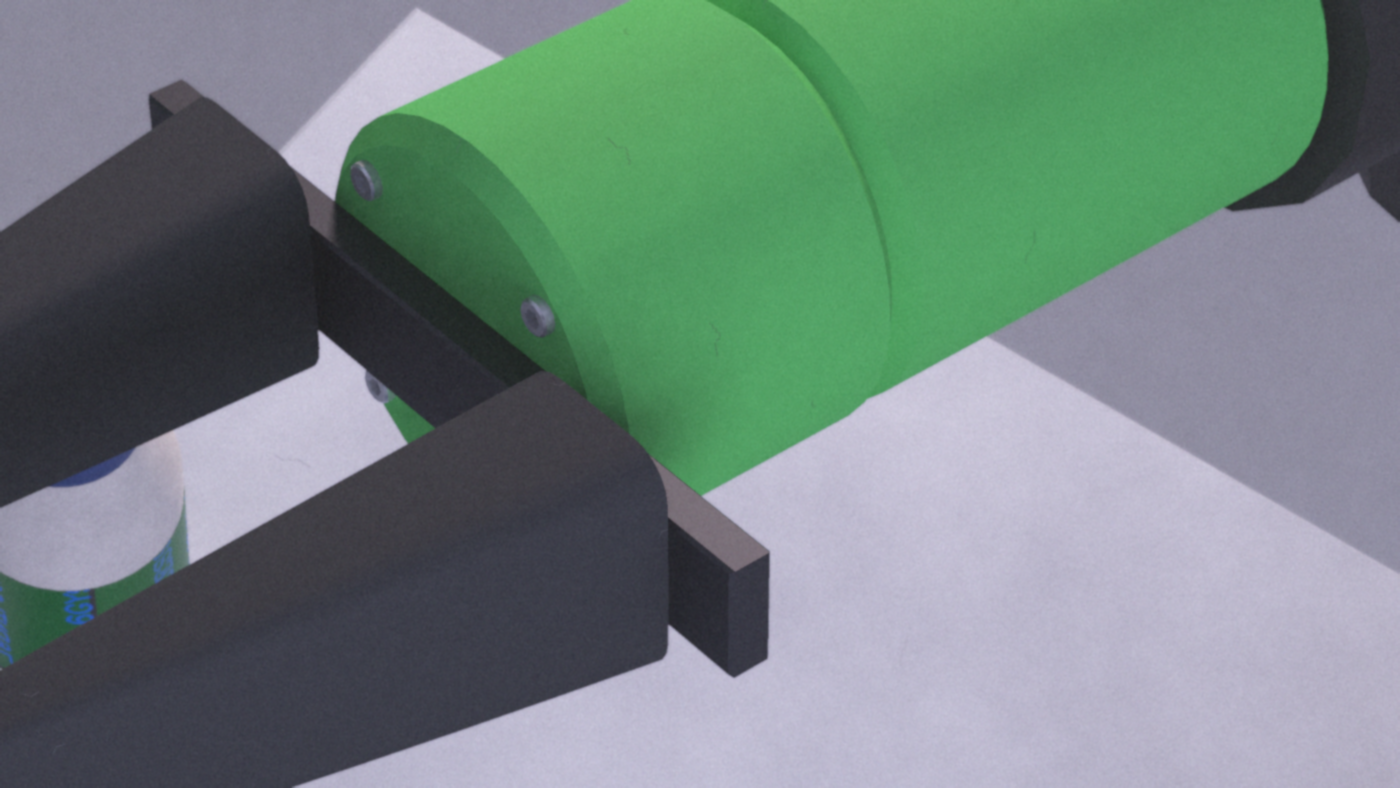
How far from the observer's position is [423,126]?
1.519 feet

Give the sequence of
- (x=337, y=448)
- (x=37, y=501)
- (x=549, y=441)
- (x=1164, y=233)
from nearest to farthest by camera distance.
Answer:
(x=549, y=441) → (x=1164, y=233) → (x=37, y=501) → (x=337, y=448)

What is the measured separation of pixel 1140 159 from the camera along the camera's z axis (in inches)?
19.57

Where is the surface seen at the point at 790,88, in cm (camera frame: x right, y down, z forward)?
(1.1, -3.7, 47.0)

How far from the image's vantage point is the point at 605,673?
44.8cm

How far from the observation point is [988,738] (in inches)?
32.04

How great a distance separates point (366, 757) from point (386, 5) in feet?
5.513

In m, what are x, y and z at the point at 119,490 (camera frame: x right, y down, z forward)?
(-0.110, 0.018, 0.740)

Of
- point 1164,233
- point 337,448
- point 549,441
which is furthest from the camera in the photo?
point 337,448

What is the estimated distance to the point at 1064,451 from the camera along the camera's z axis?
855 millimetres

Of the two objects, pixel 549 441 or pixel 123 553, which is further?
pixel 123 553

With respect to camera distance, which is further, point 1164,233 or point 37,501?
point 37,501

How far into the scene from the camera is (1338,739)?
82.0 cm

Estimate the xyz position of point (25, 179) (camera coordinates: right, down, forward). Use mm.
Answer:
(-347, -110, 2012)

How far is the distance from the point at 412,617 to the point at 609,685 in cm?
38.9

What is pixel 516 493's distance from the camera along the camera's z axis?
0.431 m

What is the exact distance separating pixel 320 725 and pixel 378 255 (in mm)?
70

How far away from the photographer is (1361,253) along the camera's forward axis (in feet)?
6.718

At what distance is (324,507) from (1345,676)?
43.8 centimetres

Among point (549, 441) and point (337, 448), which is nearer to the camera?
point (549, 441)

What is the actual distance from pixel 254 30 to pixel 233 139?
1.615 m

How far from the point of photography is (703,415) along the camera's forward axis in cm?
46.3

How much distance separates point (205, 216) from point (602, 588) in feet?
0.236
